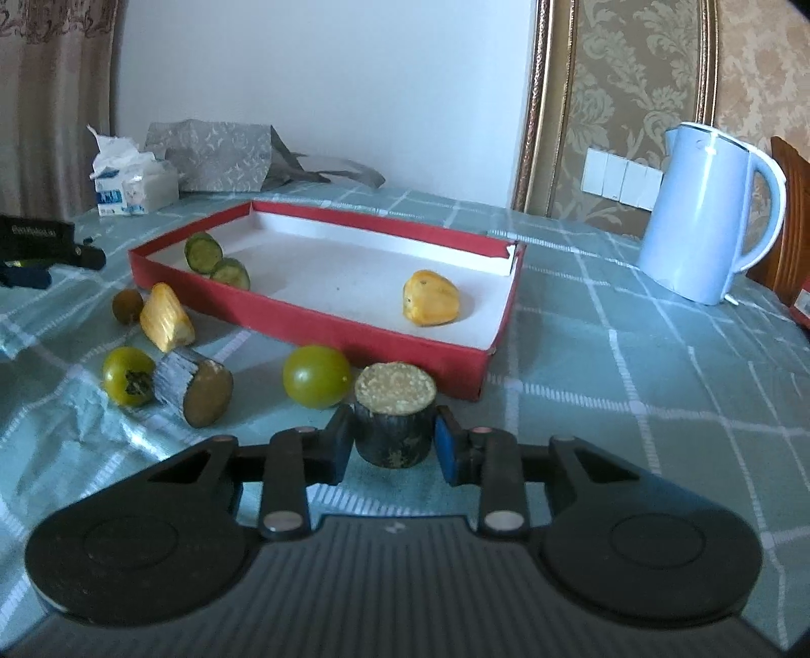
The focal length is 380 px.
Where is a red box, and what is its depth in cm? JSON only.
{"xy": [299, 252], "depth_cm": 37.3}
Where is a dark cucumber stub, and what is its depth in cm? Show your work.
Pixel: (395, 396)
Opposite edges: (393, 468), (396, 362)
Apparent size = sqrt((396 - 393)**2 + (468 - 362)**2) = 106 px
True size ~ 4.0 cm
Distance = focal length * true size / apparent size = 380 * 4.0 / 106 = 14.3 cm
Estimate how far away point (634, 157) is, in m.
0.584
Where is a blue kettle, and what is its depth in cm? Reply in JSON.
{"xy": [690, 252], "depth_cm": 37.5}
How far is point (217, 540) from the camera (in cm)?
4.8
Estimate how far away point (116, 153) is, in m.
0.453
